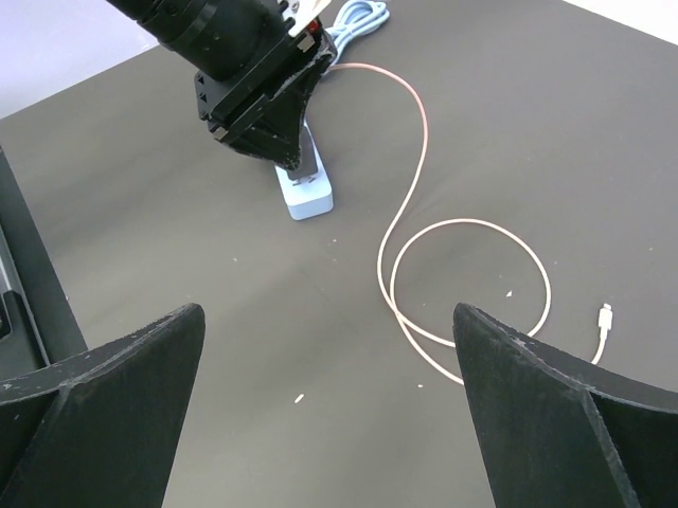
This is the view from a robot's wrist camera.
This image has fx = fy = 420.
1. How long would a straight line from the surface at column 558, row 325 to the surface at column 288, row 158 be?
25.0cm.
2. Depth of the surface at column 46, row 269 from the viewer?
40.3cm.
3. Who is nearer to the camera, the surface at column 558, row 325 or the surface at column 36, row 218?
The surface at column 558, row 325.
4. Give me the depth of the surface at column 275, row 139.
31.2cm.
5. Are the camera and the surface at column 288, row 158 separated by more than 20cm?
Yes.
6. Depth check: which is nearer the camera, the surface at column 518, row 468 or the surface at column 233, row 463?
The surface at column 518, row 468.
